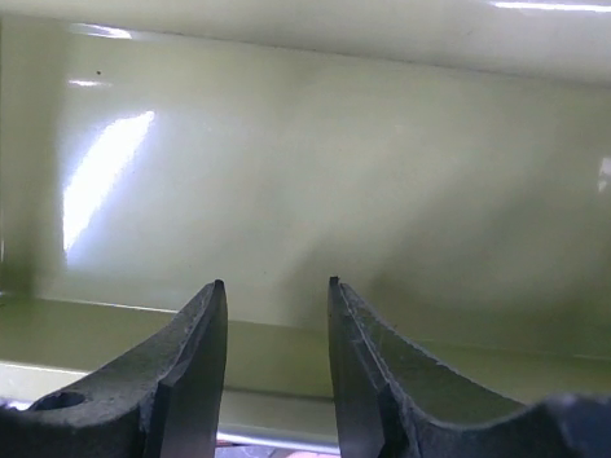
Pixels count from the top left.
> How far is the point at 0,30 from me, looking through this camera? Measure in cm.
18.6
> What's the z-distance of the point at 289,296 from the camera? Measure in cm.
19.4
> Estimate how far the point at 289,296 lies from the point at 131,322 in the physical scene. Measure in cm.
5.4
